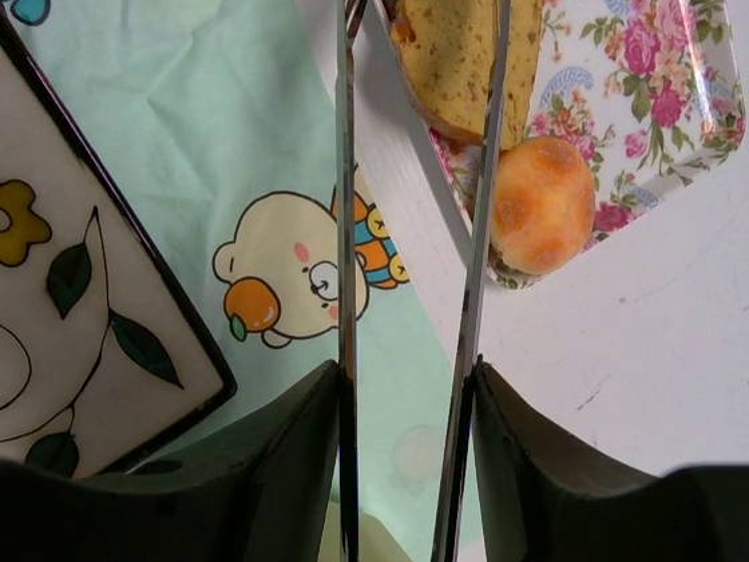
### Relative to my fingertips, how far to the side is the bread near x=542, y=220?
Right by 60 mm.

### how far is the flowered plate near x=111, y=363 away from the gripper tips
131 mm.

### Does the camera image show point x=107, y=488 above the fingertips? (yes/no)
No.

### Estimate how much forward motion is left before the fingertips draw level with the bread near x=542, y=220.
113 mm.

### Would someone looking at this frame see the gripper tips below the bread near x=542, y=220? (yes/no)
Yes.

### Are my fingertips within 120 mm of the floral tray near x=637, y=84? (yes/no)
No.

